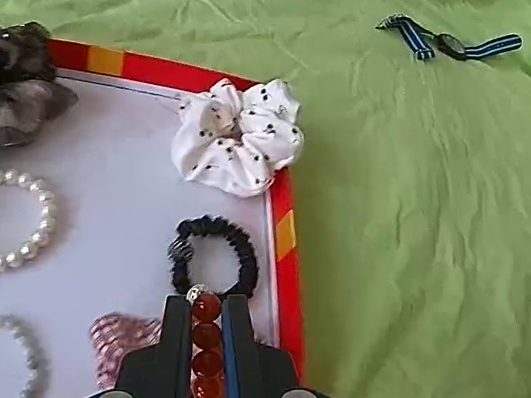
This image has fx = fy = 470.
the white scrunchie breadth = 0.078 meters
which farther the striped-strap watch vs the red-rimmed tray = The striped-strap watch
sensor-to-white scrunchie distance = 0.287 meters
